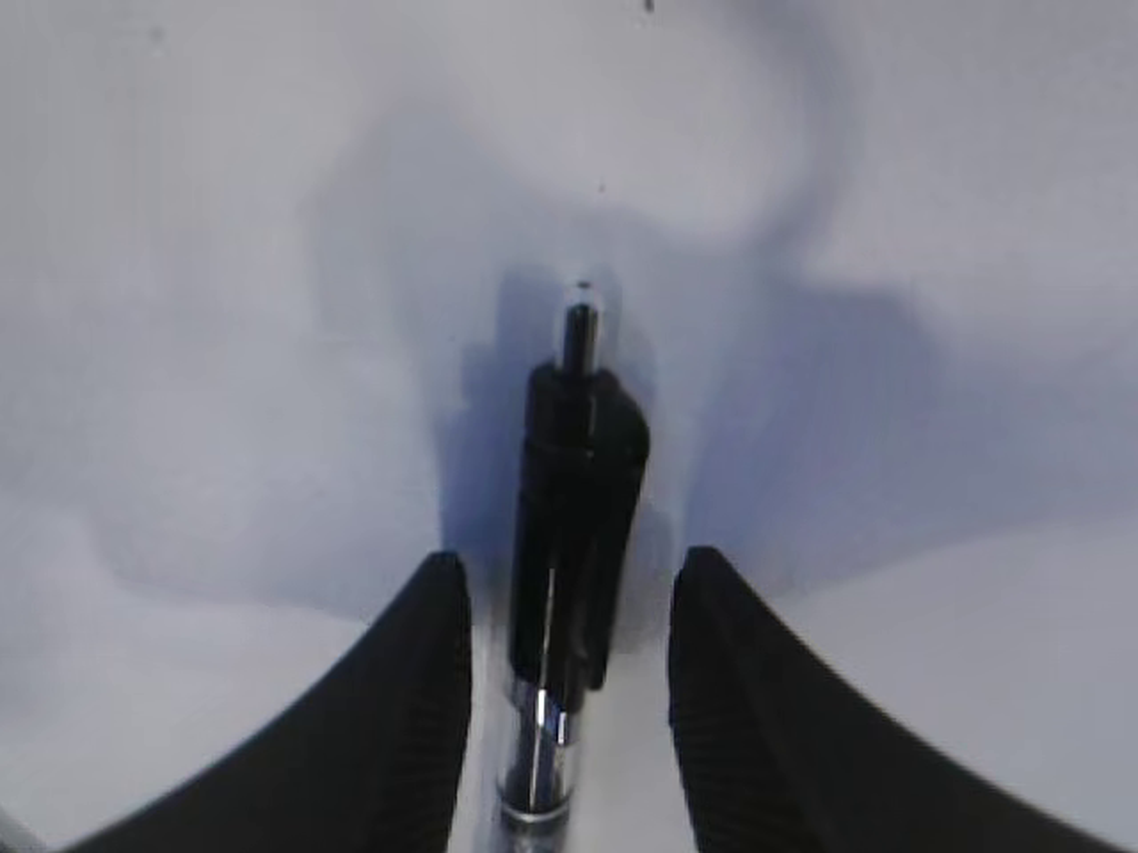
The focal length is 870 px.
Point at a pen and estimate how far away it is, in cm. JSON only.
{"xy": [587, 430], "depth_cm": 10.6}
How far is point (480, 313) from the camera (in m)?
0.110
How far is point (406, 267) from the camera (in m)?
0.108
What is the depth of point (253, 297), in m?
0.110
